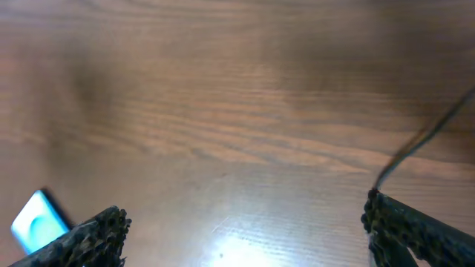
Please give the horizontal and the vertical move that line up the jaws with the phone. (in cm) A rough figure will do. left: 29, down: 20
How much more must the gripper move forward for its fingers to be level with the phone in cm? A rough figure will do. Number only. 19
